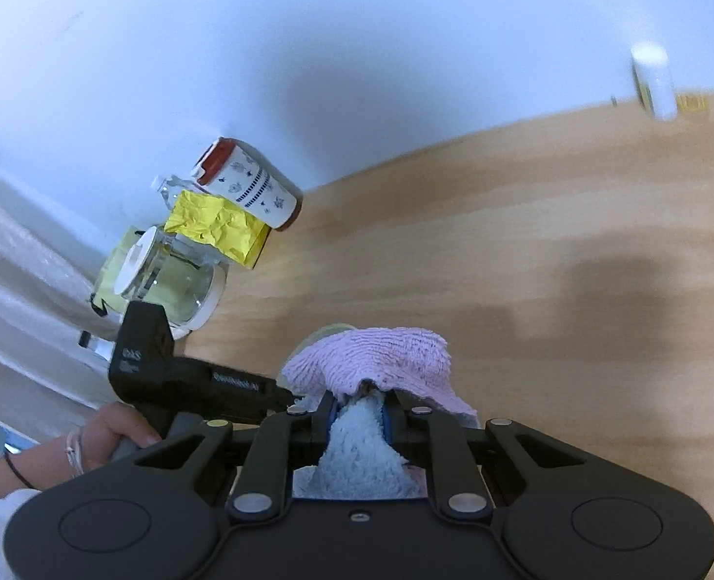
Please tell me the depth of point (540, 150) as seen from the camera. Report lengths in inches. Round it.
13
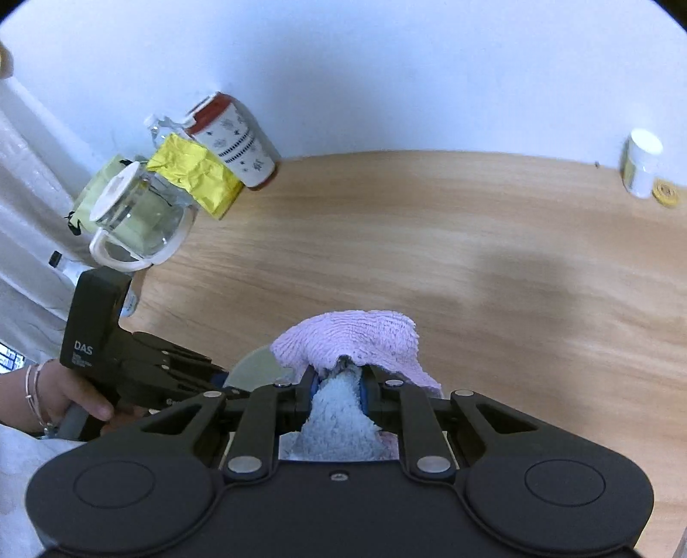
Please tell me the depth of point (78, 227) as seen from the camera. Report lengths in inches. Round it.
22
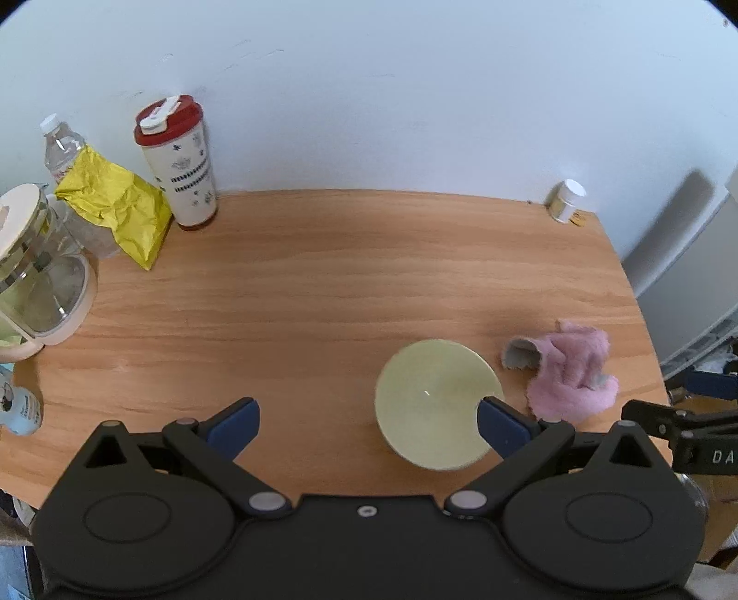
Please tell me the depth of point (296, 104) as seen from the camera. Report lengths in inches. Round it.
14
